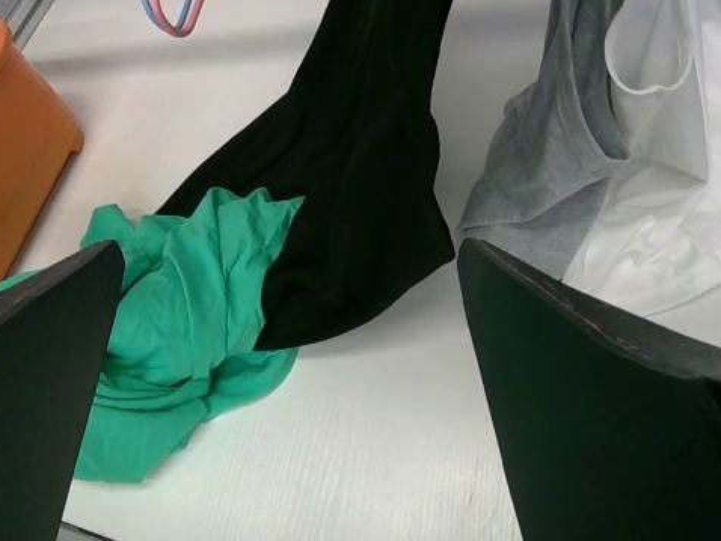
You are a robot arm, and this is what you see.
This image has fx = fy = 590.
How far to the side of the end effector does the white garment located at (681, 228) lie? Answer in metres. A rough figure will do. Roughly 0.27 m right.
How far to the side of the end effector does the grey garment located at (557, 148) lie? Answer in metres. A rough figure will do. Roughly 0.16 m right.
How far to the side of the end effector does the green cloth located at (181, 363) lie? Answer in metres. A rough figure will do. Roughly 0.08 m left.
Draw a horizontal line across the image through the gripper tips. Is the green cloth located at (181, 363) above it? No.
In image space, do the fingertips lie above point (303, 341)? Yes.
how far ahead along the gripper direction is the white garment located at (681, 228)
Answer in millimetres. Roughly 157 mm ahead of the tips.
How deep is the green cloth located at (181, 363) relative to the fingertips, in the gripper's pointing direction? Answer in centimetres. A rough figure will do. Still 10 cm.
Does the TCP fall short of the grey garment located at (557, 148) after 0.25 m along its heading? No.
